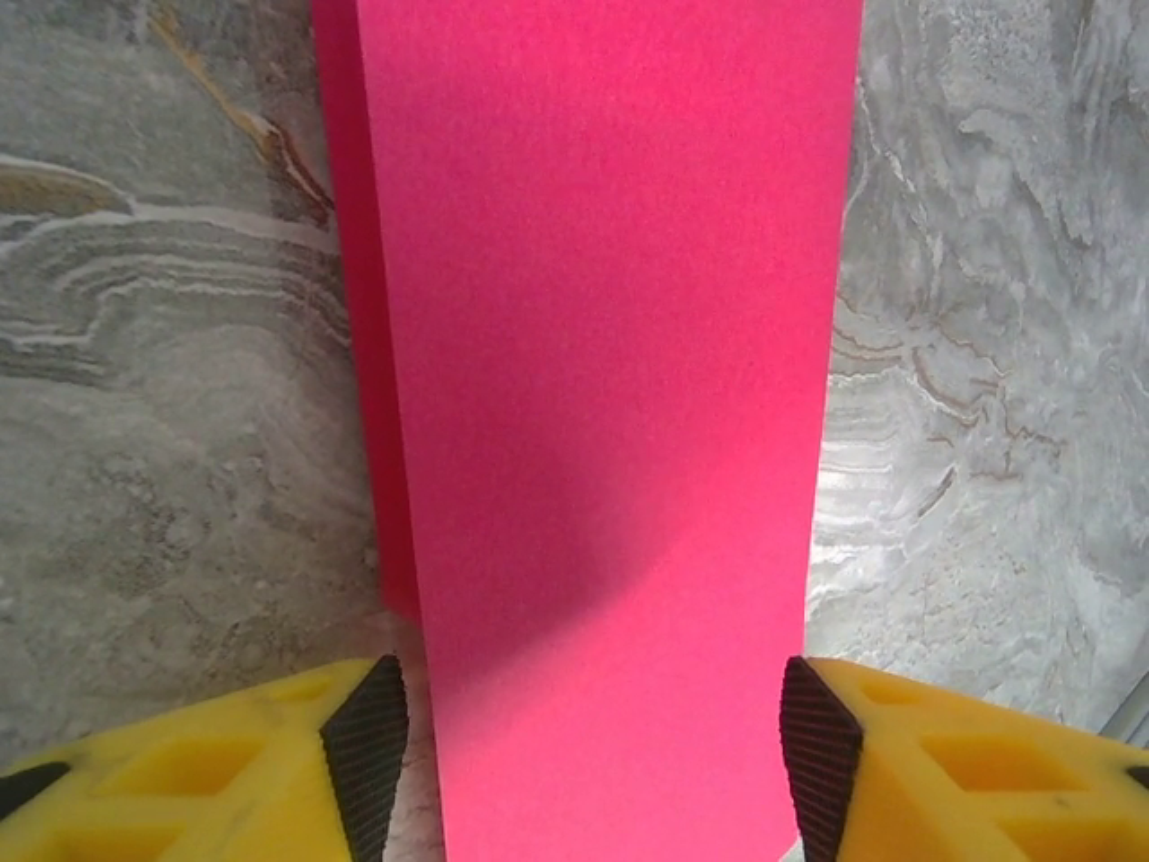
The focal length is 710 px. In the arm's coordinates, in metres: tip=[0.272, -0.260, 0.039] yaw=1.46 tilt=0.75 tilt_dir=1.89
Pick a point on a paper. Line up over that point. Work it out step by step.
Paper: pixel (611, 360)
Going straight down, the gripper lands at: (529, 657)
Offset right in the picture ~ 0.016 m
Offset up in the picture ~ 0.043 m
Picture right, in the arm's axes = (cos(yaw), sin(yaw)) = (cos(1.46), sin(1.46)) = (0.111, 0.994)
Picture up, in the arm's axes = (-sin(yaw), cos(yaw)) = (-0.994, 0.111)
Move = offset right * picture right + offset up * picture up = 0.016 * (0.111, 0.994) + 0.043 * (-0.994, 0.111) = (-0.041, 0.021) m
Goal = tip + move = (0.272, -0.260) + (-0.041, 0.021) = (0.231, -0.239) m
Distance to move = sqrt((-0.041)**2 + 0.021**2) = 0.046 m
Already lined up (within 0.02 m)? 0.046 >= 0.02, so no
